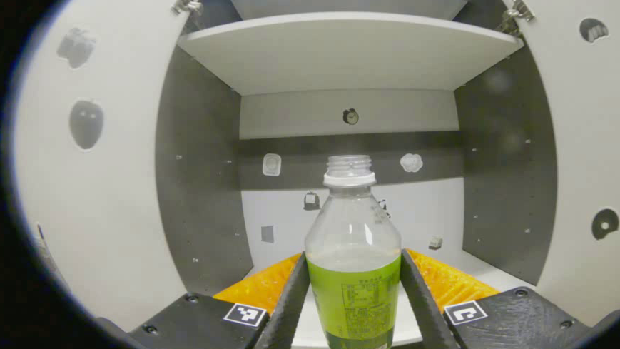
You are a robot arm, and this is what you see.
**Which is further off, pixel (526, 262) or pixel (469, 140)? Reply in plain English.**
Pixel (469, 140), it's more distant.

**Please give distance of pixel (526, 262) from pixel (520, 46). Reply in plain English.**
That's roughly 39.0 cm.

**If I'm looking through this camera, how far away is pixel (520, 46)? Reply in plain English.**
That's 17.0 cm.

**Camera-to-pixel (338, 93) range? Reply in plain English.**
About 44.9 cm from the camera.

**What's the range from the camera to pixel (298, 179)? Reply in plain English.**
Depth: 45.6 cm.

**What's the z-distance of pixel (471, 133) from the camera? Reply in plain English.**
Around 37.4 cm.

**how about pixel (204, 214), is it farther than 20 cm from the camera
Reply YES or NO.**
YES

